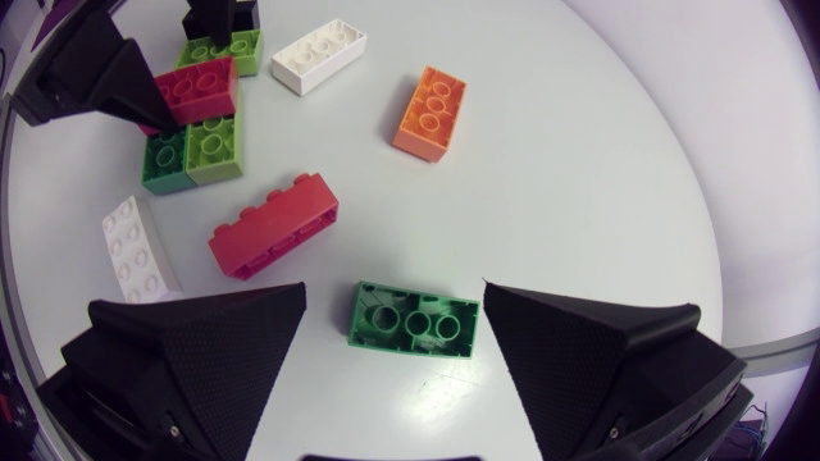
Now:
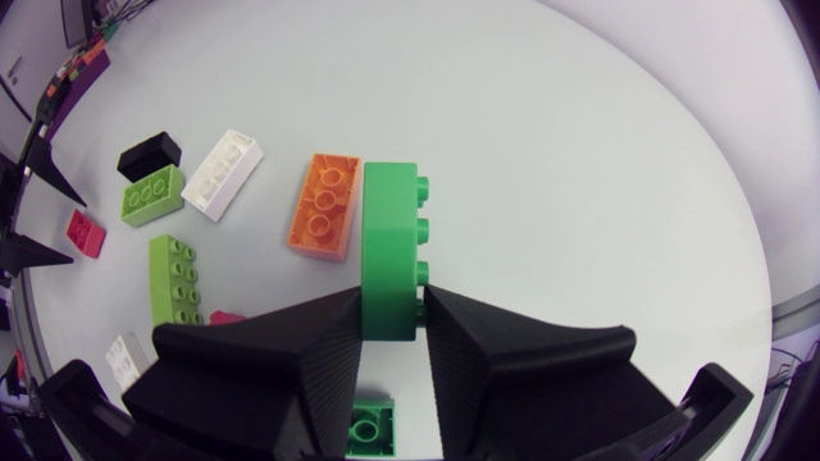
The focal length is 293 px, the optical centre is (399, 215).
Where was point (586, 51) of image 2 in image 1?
[618, 77]
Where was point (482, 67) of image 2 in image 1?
[545, 57]
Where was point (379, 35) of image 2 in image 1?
[465, 0]
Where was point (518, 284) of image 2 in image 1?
[562, 226]
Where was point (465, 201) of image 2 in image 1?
[531, 149]
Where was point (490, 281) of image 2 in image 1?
[544, 216]
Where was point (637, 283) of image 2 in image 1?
[634, 261]
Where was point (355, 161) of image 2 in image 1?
[462, 85]
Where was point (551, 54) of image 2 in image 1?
[593, 68]
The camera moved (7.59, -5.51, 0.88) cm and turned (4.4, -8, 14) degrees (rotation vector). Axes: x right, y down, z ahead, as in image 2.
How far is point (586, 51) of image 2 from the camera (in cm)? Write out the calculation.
In image 1: (618, 77)
Lens distortion: too large to triangulate
Depth ~ 29.2 cm
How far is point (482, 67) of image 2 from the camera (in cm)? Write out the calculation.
In image 1: (545, 57)
Lens distortion: too large to triangulate
Depth ~ 25.3 cm
